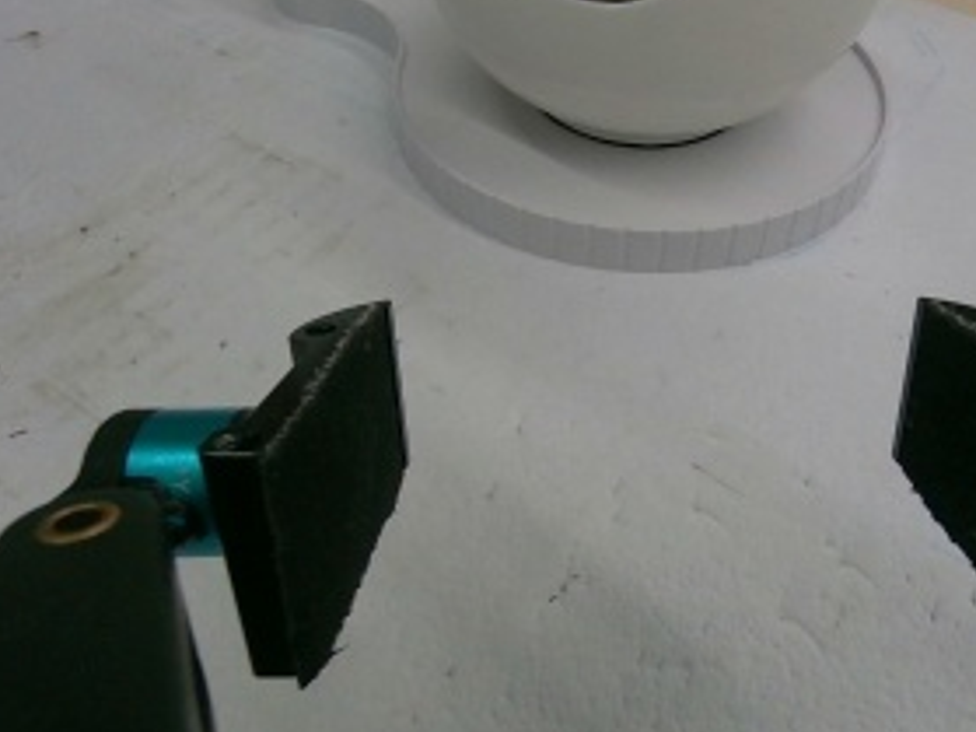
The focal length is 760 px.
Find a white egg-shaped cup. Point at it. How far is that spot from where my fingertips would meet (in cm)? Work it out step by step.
Where the fingertips would meet: at (650, 436), depth ≈ 11.2 cm
White egg-shaped cup: at (655, 54), depth ≈ 18.7 cm
Ahead = object depth - fingertip depth = 18.7 - 11.2 = 7.5 cm
Right of the fingertips ≈ 0.7 cm
Down from the fingertips ≈ -8.9 cm
Straight-line distance = √(ahead² + right² + down²) = √(7.5² + 0.7² + (-8.9)²) = 11.7 cm
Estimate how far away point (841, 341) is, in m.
0.202
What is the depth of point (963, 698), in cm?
14.5
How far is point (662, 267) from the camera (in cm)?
21.5
